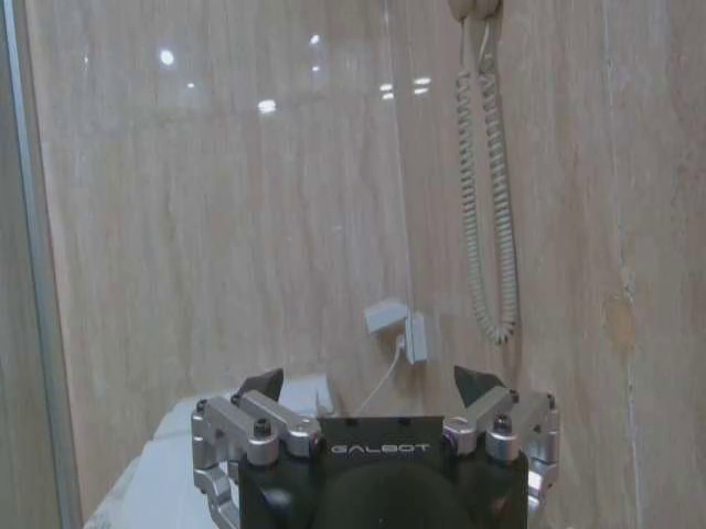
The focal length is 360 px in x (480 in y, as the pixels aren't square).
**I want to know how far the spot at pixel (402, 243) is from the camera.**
105.8 centimeters

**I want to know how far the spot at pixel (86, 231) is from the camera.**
102.2 centimeters

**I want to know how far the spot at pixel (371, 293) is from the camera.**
105.8 centimeters

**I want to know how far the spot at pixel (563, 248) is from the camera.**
30.6 centimeters

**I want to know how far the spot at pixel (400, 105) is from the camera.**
97.7 centimeters

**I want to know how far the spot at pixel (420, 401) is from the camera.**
99.9 centimeters

